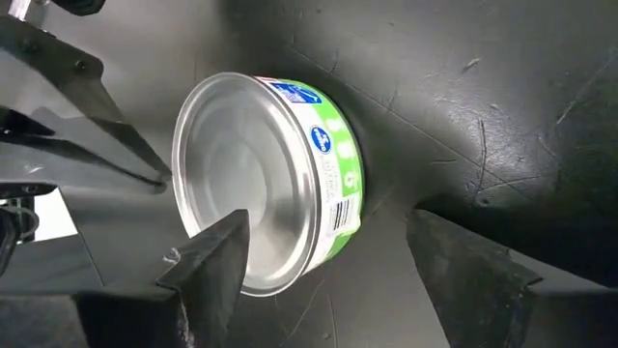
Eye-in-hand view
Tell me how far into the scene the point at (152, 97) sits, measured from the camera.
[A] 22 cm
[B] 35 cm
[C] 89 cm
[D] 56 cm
[A]
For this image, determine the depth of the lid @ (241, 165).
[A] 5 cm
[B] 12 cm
[B]
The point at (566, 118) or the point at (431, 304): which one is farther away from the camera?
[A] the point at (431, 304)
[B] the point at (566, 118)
[A]
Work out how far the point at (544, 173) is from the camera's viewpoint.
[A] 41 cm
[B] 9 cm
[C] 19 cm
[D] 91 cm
[B]
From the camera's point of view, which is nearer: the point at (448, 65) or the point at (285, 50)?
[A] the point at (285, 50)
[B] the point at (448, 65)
[B]
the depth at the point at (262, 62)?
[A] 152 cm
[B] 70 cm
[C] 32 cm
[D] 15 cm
[D]
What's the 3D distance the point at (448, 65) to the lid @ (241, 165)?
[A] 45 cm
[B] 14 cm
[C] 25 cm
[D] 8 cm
[D]
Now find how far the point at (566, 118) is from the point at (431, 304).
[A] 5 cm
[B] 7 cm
[B]
